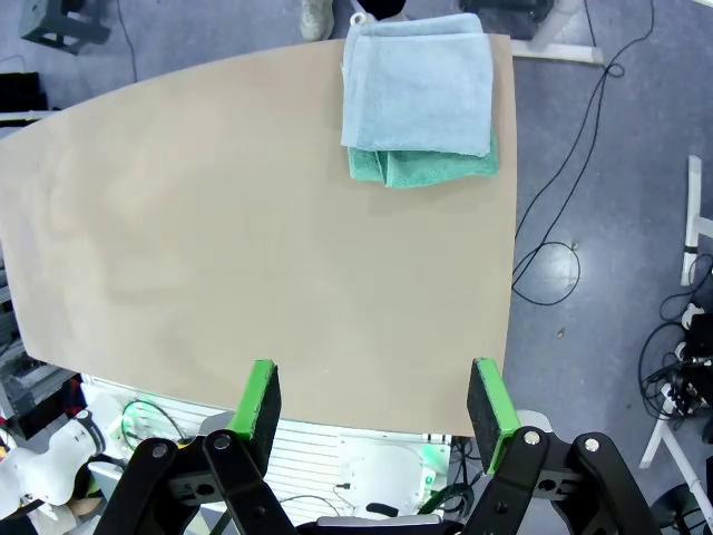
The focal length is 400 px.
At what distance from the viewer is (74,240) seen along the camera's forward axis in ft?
2.283

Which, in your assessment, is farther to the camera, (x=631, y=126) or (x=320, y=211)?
(x=631, y=126)

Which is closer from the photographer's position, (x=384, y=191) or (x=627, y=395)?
(x=384, y=191)

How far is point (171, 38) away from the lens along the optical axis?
1.427 m

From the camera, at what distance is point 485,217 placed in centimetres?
51.8

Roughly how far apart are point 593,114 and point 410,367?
3.908ft

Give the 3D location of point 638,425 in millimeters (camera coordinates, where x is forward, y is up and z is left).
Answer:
(1425, -676, -1272)

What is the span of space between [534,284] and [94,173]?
55.15 inches

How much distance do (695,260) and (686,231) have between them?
0.437 feet

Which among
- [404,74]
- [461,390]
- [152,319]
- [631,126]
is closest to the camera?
[404,74]

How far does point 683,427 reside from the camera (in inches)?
53.11

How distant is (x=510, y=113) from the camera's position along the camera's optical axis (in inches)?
18.69

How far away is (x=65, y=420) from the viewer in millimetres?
2100

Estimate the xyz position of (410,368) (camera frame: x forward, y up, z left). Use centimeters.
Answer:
(59.9, -14.0, -8.0)

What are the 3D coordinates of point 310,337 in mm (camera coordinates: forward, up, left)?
(622, -96, 74)

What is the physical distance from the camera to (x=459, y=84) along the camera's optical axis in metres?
0.436

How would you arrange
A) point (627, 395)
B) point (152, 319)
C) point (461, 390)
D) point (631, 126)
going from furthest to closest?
1. point (627, 395)
2. point (631, 126)
3. point (152, 319)
4. point (461, 390)

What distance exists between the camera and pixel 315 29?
47.96 inches

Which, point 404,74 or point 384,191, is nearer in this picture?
point 404,74

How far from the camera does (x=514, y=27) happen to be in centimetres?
115.9

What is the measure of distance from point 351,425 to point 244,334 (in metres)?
0.235

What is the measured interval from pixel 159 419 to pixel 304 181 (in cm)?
80.6

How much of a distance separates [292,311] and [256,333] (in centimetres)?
8.0
